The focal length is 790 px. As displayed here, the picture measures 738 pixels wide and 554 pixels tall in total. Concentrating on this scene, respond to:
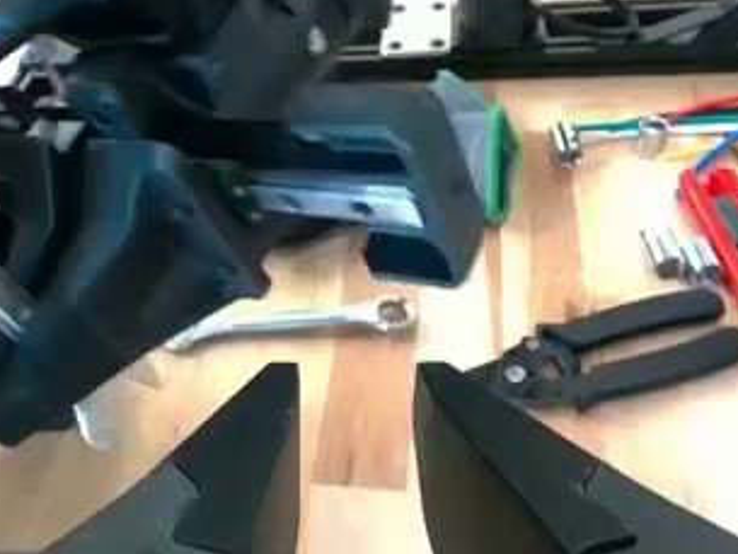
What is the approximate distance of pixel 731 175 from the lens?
1.512 feet

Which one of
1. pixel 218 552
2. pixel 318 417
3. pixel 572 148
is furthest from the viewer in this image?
pixel 572 148

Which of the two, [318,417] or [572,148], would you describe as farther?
[572,148]

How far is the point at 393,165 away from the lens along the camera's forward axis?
0.568 ft

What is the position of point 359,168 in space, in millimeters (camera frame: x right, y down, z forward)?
(-3, -25, 179)

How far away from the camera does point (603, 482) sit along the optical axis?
0.073 m

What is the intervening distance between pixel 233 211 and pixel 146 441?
22.8 centimetres

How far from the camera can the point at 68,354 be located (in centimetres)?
18.5

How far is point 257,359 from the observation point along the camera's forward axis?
414 millimetres

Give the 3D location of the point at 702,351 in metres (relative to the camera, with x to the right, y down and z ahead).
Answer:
(0.156, 0.035, 0.386)

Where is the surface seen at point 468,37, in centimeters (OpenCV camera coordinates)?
(6.9, -17.1, 56.4)

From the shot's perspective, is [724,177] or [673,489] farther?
[724,177]

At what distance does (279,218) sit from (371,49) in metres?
0.394

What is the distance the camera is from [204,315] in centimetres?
21.4

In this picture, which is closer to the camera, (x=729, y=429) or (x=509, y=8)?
(x=729, y=429)

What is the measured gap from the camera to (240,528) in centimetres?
6.2

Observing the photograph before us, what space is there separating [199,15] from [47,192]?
5.9cm

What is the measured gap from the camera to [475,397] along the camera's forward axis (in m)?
0.094

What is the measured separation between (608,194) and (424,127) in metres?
0.343

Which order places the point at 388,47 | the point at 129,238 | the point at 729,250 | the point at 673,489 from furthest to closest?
the point at 388,47 > the point at 729,250 > the point at 673,489 > the point at 129,238

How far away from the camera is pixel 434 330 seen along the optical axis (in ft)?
1.376

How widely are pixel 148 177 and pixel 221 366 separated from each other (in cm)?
24.7

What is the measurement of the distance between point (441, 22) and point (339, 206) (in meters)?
0.439
